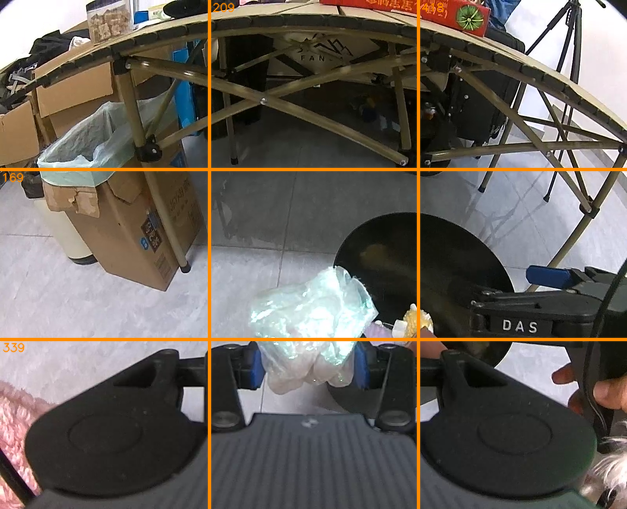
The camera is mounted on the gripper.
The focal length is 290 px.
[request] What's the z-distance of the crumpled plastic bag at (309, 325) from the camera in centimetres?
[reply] Approx. 12.3 centimeters
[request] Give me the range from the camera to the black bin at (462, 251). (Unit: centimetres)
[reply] Approx. 35.1 centimeters
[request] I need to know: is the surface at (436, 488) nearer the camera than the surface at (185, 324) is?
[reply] Yes
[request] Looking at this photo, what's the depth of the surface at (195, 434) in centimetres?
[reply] Approx. 5.2 centimeters
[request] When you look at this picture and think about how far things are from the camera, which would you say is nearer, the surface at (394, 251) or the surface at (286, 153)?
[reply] The surface at (394, 251)
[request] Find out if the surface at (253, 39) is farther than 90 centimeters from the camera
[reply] No
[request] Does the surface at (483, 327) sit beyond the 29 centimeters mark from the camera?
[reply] No
